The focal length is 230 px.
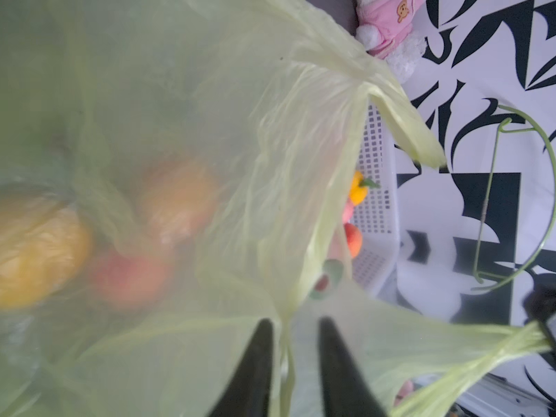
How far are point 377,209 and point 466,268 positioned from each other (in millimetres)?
373

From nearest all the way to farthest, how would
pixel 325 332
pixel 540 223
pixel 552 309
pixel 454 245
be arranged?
pixel 325 332, pixel 552 309, pixel 540 223, pixel 454 245

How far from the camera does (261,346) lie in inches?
3.02

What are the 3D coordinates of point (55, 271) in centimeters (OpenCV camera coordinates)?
(-16.3, 4.3, 18.3)

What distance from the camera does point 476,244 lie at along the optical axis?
586 millimetres

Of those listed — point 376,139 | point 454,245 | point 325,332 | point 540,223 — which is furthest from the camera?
point 454,245

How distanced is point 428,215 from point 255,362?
739 millimetres

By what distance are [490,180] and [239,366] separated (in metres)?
0.71

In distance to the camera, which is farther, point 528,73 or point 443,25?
point 443,25

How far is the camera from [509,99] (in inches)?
18.78

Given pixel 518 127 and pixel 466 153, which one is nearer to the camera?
pixel 518 127

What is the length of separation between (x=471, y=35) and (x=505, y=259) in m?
0.51

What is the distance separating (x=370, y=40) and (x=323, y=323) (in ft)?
1.88

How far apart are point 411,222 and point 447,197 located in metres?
0.12

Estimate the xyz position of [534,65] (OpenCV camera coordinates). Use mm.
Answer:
(532, -277, 438)

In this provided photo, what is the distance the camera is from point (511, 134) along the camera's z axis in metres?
0.49

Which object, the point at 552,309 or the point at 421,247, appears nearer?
the point at 552,309

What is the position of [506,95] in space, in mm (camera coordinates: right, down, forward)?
(510, -237, 479)

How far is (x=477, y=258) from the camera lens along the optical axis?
23.25 inches

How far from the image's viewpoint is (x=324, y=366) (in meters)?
0.07

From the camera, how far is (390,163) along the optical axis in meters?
0.43

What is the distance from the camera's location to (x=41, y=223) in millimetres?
172

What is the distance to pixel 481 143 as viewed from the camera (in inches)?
20.88
